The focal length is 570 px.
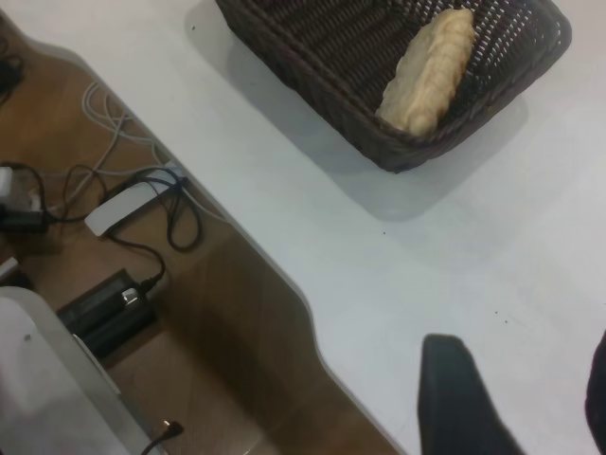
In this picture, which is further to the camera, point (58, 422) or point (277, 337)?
point (277, 337)

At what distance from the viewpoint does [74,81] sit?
147.3 cm

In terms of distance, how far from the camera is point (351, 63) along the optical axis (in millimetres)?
527

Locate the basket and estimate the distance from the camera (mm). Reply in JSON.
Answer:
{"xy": [311, 71], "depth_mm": 414}

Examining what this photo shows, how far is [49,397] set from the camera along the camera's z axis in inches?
26.64

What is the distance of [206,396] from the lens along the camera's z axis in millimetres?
1155

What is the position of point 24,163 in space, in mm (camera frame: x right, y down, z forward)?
(-642, -161, 1361)

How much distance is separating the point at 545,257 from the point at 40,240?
1127mm

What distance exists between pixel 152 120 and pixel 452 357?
17.20 inches

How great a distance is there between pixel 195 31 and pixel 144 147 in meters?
0.897

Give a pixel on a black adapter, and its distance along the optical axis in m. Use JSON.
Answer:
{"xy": [109, 308], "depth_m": 1.189}

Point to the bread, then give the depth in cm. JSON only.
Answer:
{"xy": [431, 67], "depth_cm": 44.8}

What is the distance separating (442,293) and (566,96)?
0.242 m

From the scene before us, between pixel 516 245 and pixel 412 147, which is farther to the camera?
pixel 516 245

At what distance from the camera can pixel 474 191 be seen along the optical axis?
491 mm

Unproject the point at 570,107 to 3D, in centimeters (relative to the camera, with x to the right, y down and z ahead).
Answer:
(25.1, -11.5, 53.7)

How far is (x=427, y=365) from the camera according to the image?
114mm

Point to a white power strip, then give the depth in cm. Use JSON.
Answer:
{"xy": [128, 205], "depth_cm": 131.9}

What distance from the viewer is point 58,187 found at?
134.2 cm

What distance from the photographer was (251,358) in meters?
1.188
